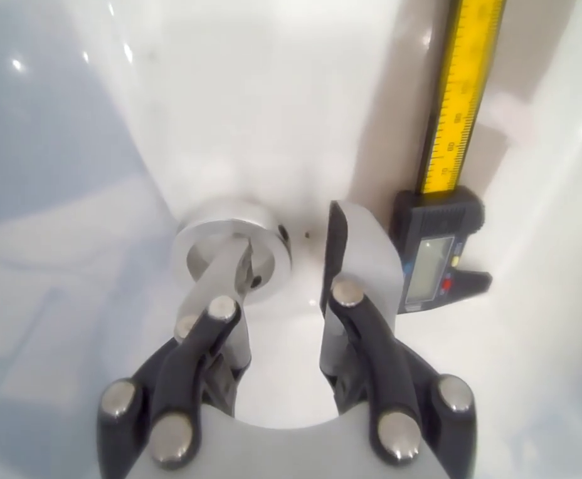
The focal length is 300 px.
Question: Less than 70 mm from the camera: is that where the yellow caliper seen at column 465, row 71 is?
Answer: no

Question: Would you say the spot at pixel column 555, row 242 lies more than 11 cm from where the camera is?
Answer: yes

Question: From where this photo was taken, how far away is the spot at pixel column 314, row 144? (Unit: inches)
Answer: Its depth is about 4.3 in.

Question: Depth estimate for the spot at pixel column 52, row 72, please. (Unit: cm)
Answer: Around 8.8 cm.

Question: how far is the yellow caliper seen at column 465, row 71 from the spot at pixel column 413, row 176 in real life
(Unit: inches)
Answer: Best guess: 1.6 in.

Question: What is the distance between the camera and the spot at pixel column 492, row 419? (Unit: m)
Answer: It's 0.327 m away.

